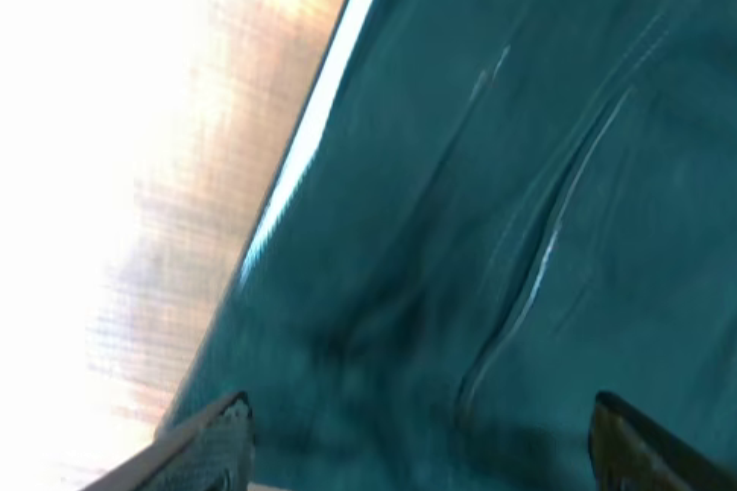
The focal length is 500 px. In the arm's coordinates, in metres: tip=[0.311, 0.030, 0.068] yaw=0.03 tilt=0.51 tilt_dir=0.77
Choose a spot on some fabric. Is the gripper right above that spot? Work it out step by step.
Fabric: pixel (599, 212)
Spot straight below the gripper: (332, 311)
Offset right in the picture ≈ 0.114 m
Offset up in the picture ≈ 0.034 m
Picture right, in the arm's axes = (cos(yaw), sin(yaw)) = (cos(0.03), sin(0.03)) = (1.000, 0.030)
Picture up, in the arm's axes = (-sin(yaw), cos(yaw)) = (-0.030, 1.000)
Move = offset right · picture right + offset up · picture up = 0.114 · (1.000, 0.030) + 0.034 · (-0.030, 1.000) = (0.113, 0.037) m
New position = tip + move = (0.311, 0.030) + (0.113, 0.037) = (0.424, 0.067) m
Length of the move = √(0.113² + 0.037²) = 0.119 m
Lined up (within 0.02 m)? 0.119 ≥ 0.02, so no
